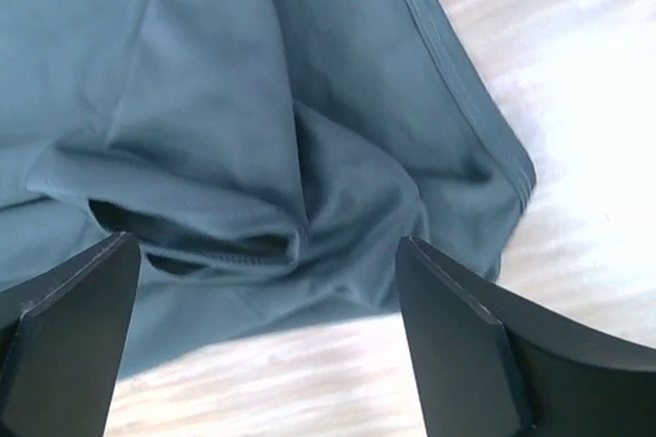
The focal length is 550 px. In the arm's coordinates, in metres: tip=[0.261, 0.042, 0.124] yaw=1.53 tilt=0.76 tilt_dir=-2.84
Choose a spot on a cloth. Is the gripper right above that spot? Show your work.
Cloth: at (230, 79)
Where the gripper would land: (328, 195)
Offset right in the image ≈ -0.047 m
Offset up in the image ≈ 0.047 m
Image right, in the arm's axes = (cos(yaw), sin(yaw)) = (cos(1.53), sin(1.53)) = (0.041, 0.999)
Image up, in the arm's axes = (-sin(yaw), cos(yaw)) = (-0.999, 0.041)
Move = offset right · image right + offset up · image up = -0.047 · (0.041, 0.999) + 0.047 · (-0.999, 0.041) = (-0.049, -0.045) m
New position = tip + move = (0.261, 0.042) + (-0.049, -0.045) = (0.212, -0.003) m
Length of the move = √((-0.049)² + (-0.045)²) = 0.067 m
Lined up (within 0.02 m)? 0.067 ≥ 0.02, so no
